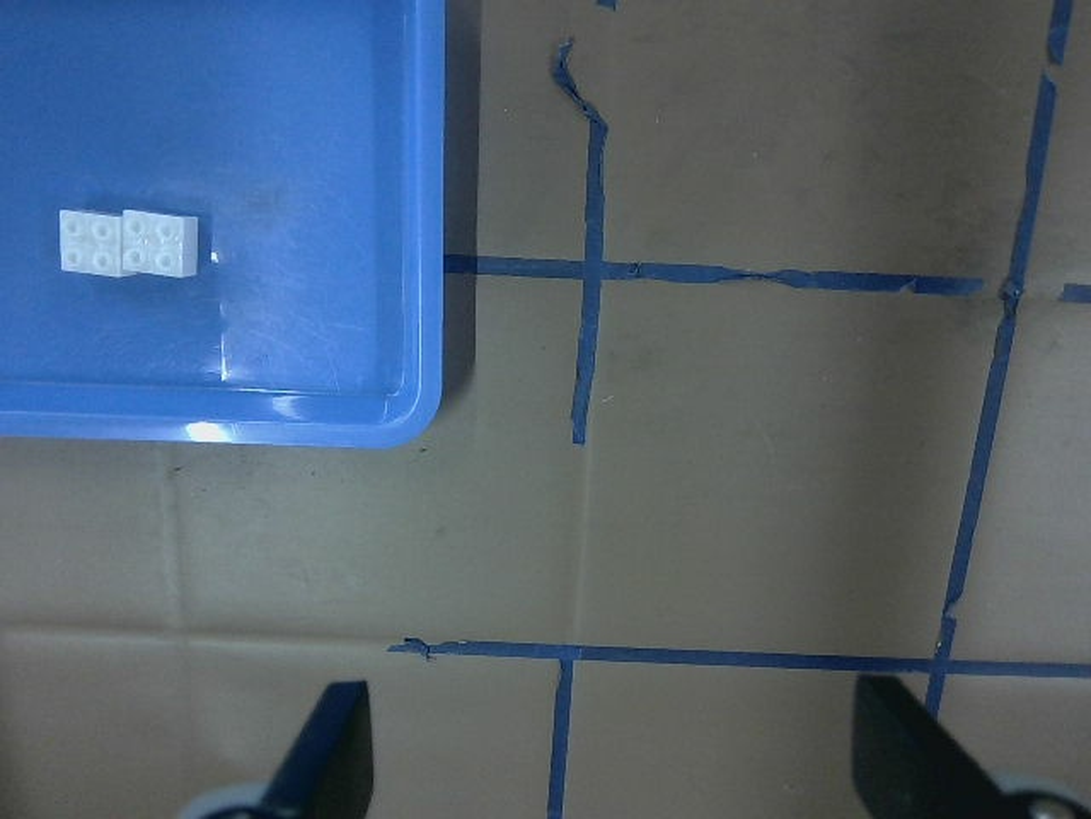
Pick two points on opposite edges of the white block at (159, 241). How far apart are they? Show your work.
Physical size ≈ 3.0 cm
Edges: (156, 273), (162, 216)
Size in the image = √((162 − 156)² + (273 − 216)²) = 57 px
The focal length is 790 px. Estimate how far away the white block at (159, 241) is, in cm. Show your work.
Distance from the camera = focal length × physical size ÷ size in the image = 790 × 3.0 ÷ 57 = 41.6 cm
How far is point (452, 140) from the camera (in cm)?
42.4
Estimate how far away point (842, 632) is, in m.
0.498
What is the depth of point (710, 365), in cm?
45.5
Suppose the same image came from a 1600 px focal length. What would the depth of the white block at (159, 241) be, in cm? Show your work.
Distance from the camera = focal length × physical size ÷ size in the image = 1600 × 3.0 ÷ 57 = 84.2 cm
